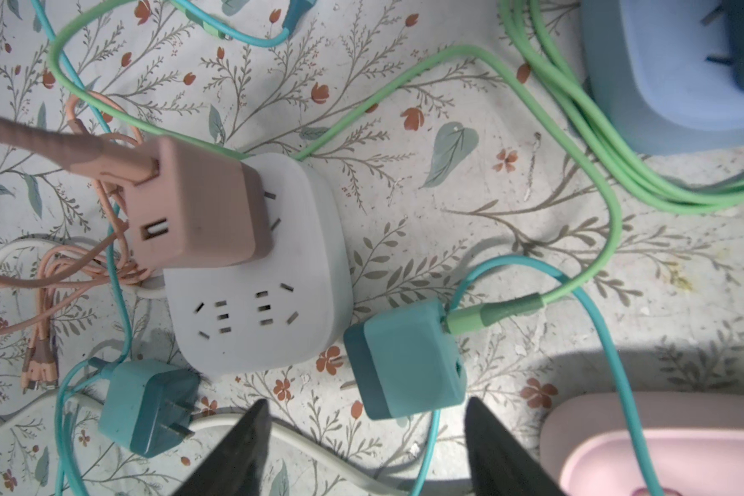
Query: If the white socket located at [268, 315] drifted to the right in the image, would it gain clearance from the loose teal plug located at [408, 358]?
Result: no
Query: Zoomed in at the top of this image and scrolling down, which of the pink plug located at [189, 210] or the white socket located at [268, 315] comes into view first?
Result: the pink plug
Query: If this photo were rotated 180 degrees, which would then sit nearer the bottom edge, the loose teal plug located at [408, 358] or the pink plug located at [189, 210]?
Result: the pink plug
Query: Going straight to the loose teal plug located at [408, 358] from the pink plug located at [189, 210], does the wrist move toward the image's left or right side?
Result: right
